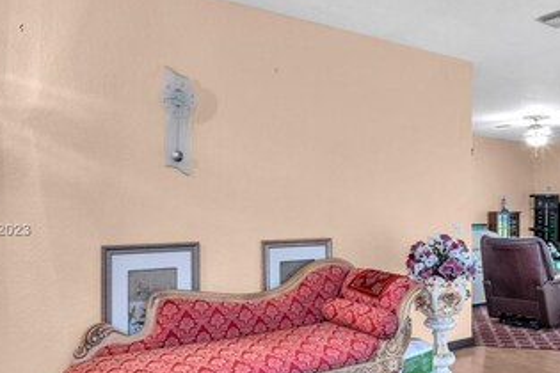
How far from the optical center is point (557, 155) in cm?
965

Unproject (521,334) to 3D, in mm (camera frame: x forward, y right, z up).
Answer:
(5068, 2638, -1621)

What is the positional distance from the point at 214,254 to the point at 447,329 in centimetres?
195

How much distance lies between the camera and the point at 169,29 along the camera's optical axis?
143 inches

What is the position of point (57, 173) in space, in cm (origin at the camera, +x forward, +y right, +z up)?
(328, -125, 6)

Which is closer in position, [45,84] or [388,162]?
[45,84]

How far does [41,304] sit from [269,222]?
1492mm

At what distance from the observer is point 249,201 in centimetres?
377

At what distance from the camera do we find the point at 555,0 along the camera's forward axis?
3419 millimetres

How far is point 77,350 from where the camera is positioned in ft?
10.5

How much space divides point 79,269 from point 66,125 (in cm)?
85

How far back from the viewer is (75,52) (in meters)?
3.38

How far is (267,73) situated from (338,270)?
1570 mm

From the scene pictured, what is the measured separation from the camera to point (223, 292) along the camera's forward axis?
11.8 feet

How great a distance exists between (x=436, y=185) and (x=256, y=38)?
2.07 metres

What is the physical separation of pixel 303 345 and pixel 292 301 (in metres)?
0.60

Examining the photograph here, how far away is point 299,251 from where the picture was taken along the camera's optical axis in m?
3.88

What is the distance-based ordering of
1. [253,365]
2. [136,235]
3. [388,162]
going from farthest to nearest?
[388,162] → [136,235] → [253,365]

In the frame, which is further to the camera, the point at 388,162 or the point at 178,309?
the point at 388,162

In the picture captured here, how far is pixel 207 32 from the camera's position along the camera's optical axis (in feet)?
12.3

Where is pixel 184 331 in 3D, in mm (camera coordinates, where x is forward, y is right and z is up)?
(3302, -578, -926)

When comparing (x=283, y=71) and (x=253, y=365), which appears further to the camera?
(x=283, y=71)

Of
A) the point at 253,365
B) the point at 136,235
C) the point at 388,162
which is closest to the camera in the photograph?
the point at 253,365
